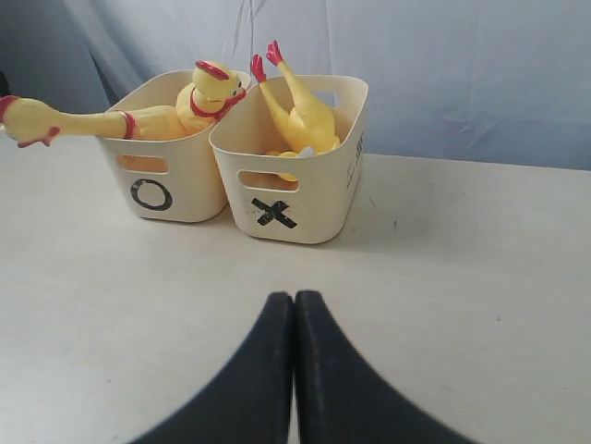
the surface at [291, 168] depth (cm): 51.3
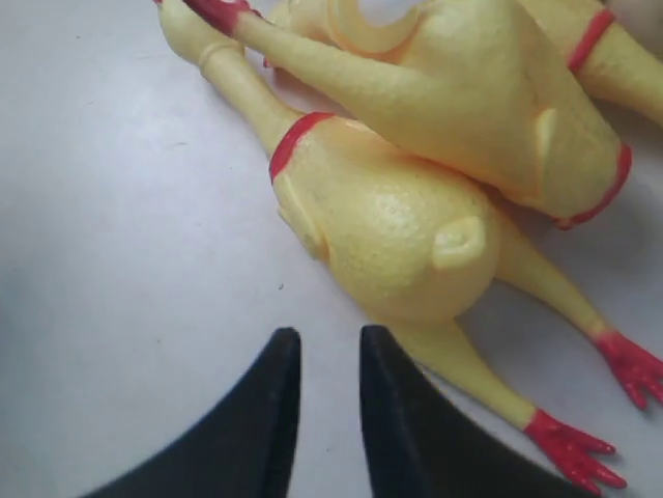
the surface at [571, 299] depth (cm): 25.8
